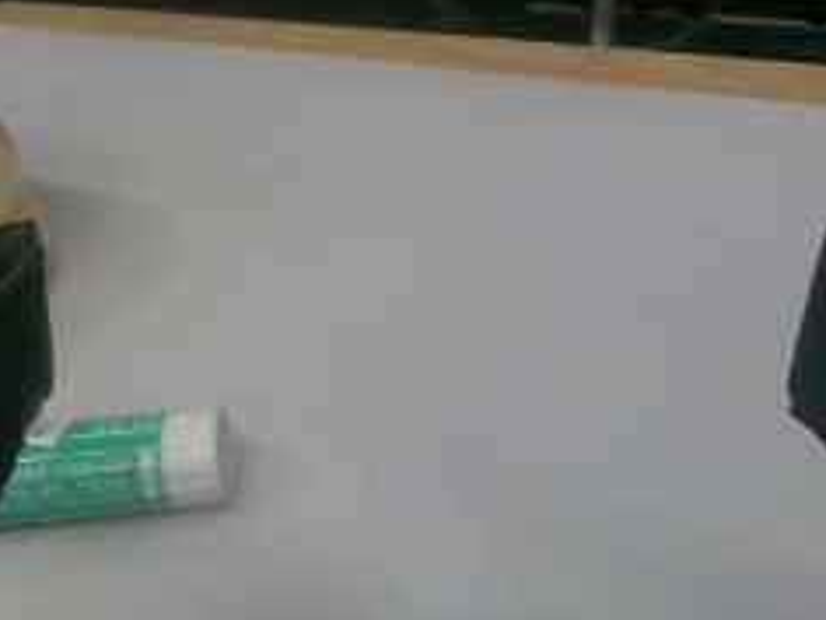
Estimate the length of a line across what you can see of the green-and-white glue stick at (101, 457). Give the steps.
Physical span ≈ 2.5 cm
Edges: (97, 419), (108, 516)
Apparent span = √((108 - 97)² + (516 - 419)²) = 98 px
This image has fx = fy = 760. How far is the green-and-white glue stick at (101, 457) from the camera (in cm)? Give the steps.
Distance = focal length × physical span / apparent span = 760 × 2.5 / 98 = 19.4 cm
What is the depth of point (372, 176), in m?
0.340
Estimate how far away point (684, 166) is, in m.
0.320
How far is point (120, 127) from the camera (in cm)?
41.0
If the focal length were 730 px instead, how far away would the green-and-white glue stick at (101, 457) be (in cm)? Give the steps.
Distance = focal length × physical span / apparent span = 730 × 2.5 / 98 = 18.6 cm
